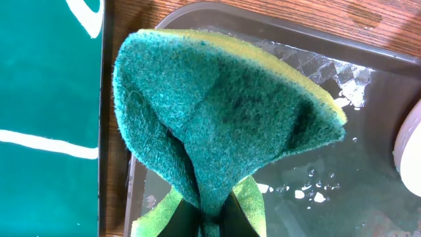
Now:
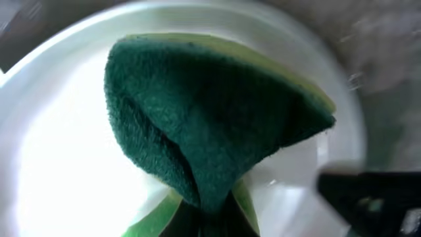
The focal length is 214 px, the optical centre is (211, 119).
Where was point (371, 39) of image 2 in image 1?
out of view
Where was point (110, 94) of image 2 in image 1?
moved
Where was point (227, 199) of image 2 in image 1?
on the gripper
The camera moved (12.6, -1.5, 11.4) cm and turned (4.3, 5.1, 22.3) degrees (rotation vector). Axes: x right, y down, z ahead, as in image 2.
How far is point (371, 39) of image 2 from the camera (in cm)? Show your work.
Same point in image 1: out of view, so can't triangulate
Depth ≈ 13.3 cm
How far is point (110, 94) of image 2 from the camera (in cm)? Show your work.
Same point in image 1: it moved, so can't triangulate
Depth ≈ 7.8 cm
